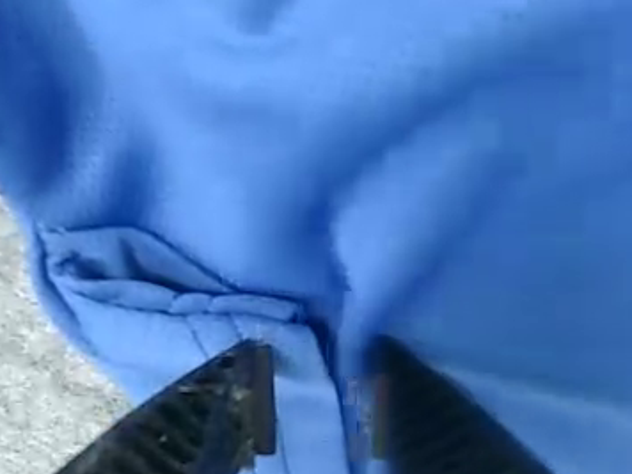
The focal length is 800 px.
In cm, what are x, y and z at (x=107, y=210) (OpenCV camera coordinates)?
(-3.5, -0.4, 13.4)

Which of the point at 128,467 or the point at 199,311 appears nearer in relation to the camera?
the point at 128,467

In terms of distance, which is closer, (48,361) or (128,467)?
(128,467)

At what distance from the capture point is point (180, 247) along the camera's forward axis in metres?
0.135

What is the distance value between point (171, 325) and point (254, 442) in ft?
0.082

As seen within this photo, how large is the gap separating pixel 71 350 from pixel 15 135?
0.181 ft

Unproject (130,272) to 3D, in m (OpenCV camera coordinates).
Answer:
(-0.032, 0.006, 0.139)

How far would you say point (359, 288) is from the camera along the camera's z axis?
0.130 m

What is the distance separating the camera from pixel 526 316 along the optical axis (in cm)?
12.8

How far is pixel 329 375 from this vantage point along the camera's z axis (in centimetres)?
14.1

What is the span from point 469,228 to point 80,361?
0.091 m

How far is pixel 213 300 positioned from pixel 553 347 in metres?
0.056

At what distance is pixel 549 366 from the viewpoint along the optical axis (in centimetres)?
13.3

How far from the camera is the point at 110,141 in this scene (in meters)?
0.126

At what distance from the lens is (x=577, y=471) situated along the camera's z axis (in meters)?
0.147

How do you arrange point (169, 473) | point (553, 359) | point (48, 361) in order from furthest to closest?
1. point (48, 361)
2. point (553, 359)
3. point (169, 473)

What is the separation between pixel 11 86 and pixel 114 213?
25 millimetres

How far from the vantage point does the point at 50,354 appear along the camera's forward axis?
0.168m

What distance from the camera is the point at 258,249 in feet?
0.423

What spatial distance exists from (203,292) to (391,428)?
1.72 inches

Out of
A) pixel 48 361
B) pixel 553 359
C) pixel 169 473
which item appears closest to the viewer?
pixel 169 473

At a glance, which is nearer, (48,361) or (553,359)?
(553,359)

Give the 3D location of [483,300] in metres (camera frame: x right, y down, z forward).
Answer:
(0.027, 0.010, 0.128)
